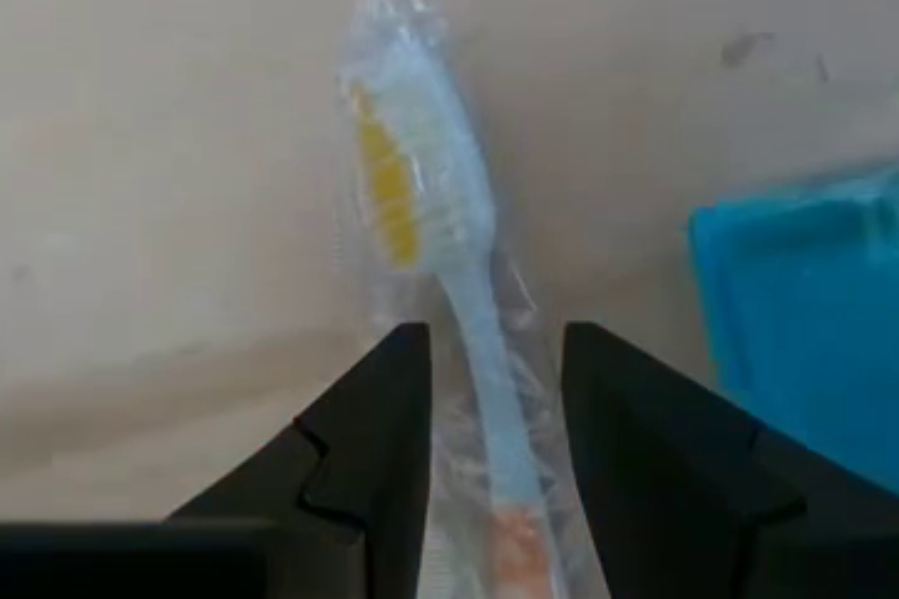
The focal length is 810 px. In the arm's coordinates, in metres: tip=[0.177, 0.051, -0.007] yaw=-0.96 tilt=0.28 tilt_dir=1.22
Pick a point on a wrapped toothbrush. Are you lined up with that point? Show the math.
Wrapped toothbrush: at (423, 227)
Where the gripper would land: (492, 343)
Error right in the image ≈ -0.009 m
Error up in the image ≈ 0.016 m
Image right, in the arm's axes = (cos(yaw), sin(yaw)) = (cos(-0.96), sin(-0.96)) = (0.574, -0.819)
Image up, in the arm's axes = (-sin(yaw), cos(yaw)) = (0.819, 0.574)
Move = error right × image right + error up × image up = -0.009 × (0.574, -0.819) + 0.016 × (0.819, 0.574) = (0.008, 0.017) m
New position = tip + move = (0.177, 0.051) + (0.008, 0.017) = (0.185, 0.068) m
Length of the move = √(0.008² + 0.017²) = 0.019 m
Lined up (within 0.02 m)? 0.019 < 0.02, so yes
